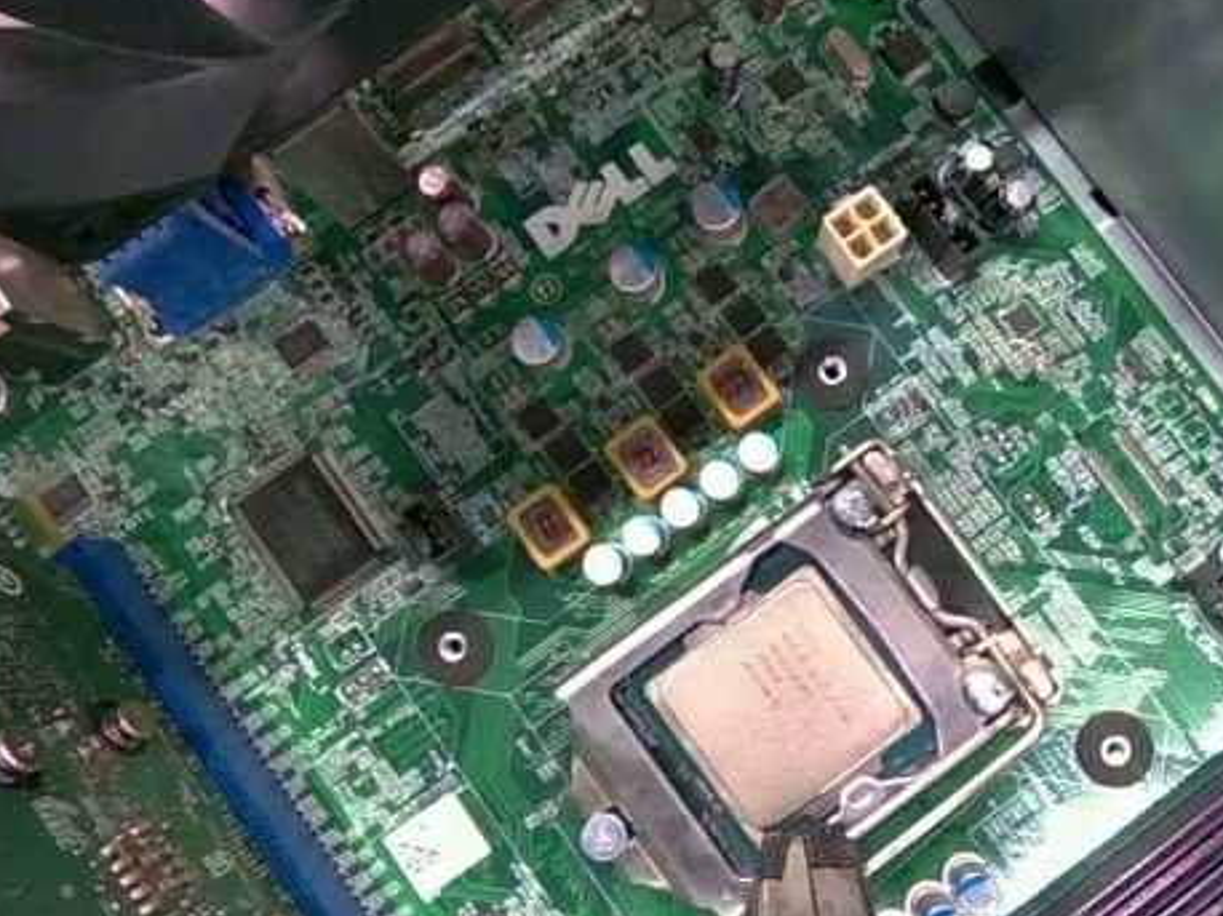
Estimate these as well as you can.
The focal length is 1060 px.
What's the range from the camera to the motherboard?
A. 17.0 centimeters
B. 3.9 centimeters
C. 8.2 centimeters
A.
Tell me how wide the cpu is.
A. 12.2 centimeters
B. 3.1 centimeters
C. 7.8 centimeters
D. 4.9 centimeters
B.
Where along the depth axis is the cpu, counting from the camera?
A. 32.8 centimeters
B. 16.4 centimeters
B.
